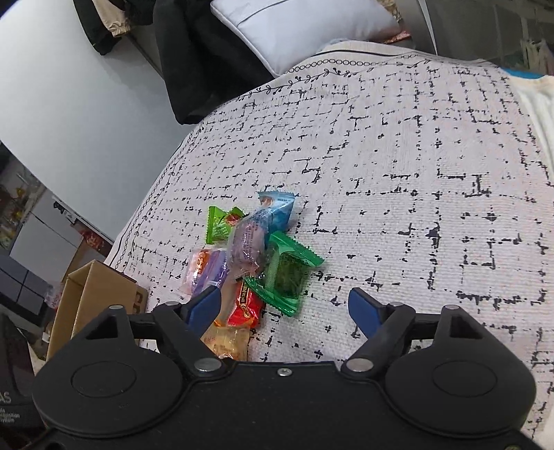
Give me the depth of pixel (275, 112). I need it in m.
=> ~0.402 m
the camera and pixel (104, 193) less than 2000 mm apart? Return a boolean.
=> true
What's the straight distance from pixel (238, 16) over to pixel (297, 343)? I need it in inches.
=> ~23.0 in
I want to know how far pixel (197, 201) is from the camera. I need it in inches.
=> ~14.4 in
